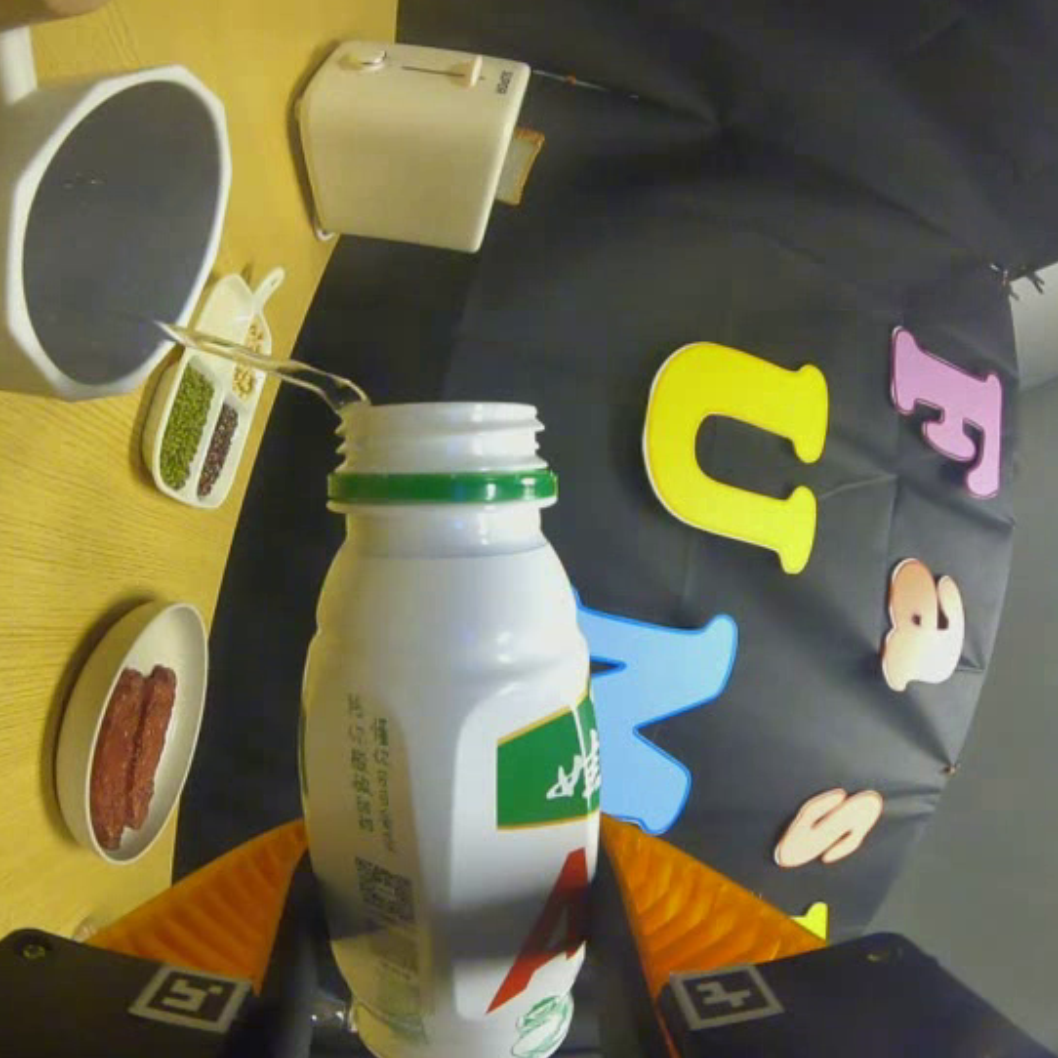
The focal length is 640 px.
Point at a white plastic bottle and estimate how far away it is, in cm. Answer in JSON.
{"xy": [446, 668], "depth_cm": 9.1}
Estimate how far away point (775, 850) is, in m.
0.816
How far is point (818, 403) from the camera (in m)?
0.863
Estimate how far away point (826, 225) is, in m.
0.878
